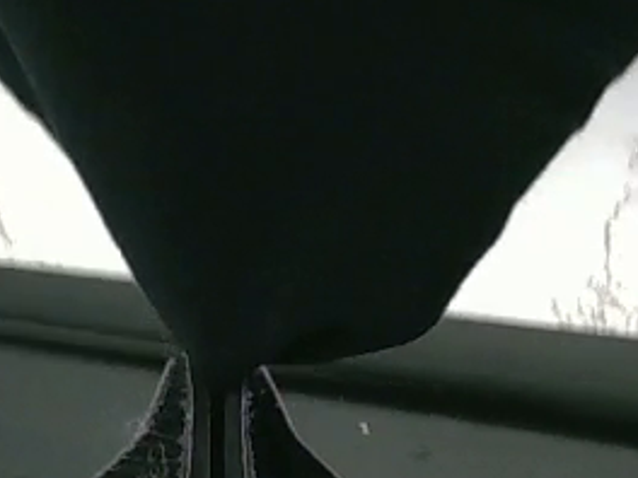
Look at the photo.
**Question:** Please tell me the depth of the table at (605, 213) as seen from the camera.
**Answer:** about 29.4 centimeters

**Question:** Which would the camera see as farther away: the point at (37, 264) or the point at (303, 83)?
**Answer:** the point at (37, 264)

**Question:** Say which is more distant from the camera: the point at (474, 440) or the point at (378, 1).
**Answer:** the point at (474, 440)

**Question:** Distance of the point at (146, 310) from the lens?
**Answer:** about 35.2 centimeters

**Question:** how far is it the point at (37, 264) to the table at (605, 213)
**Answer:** about 20.7 centimeters

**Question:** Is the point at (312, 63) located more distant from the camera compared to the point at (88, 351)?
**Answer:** no

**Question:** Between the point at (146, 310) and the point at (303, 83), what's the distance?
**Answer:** about 11.8 centimeters

